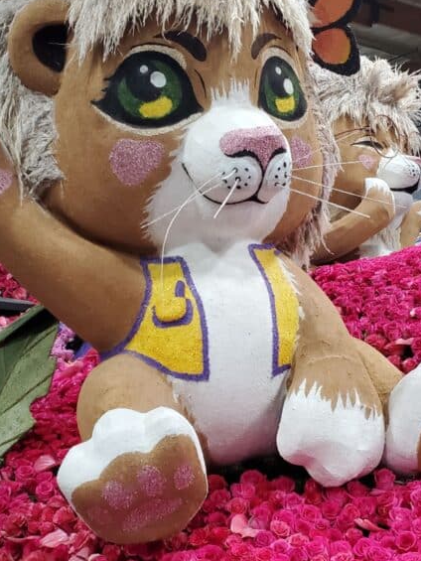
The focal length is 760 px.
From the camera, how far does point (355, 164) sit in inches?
83.3

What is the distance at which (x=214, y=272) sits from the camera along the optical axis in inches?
39.8

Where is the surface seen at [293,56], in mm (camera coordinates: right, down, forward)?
(119, -321, 1086)

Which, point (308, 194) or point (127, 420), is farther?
point (308, 194)

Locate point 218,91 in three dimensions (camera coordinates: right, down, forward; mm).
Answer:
(11, -243, 977)

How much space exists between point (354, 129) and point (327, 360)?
1.22m

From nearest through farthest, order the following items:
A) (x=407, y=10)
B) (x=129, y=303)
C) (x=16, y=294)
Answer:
(x=129, y=303) < (x=16, y=294) < (x=407, y=10)

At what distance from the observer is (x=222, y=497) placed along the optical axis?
3.28ft

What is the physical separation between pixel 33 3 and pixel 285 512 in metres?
0.74

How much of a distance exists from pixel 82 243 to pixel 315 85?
0.46m

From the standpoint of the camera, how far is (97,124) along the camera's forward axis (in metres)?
0.97

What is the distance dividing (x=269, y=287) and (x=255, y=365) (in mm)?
114

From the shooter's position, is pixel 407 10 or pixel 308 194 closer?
pixel 308 194

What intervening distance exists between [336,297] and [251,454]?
0.71m

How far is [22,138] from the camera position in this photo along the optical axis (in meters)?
1.04

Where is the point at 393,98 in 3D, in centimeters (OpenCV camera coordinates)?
(55, -54, 227)

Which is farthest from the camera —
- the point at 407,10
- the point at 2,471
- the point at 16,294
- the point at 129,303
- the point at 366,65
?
the point at 407,10

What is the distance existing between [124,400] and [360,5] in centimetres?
73

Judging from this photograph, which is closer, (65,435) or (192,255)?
(192,255)

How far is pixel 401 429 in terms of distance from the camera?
989mm

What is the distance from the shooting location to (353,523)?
3.06 feet

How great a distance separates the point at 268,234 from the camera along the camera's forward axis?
1.08 meters

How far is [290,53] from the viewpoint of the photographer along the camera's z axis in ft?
3.54
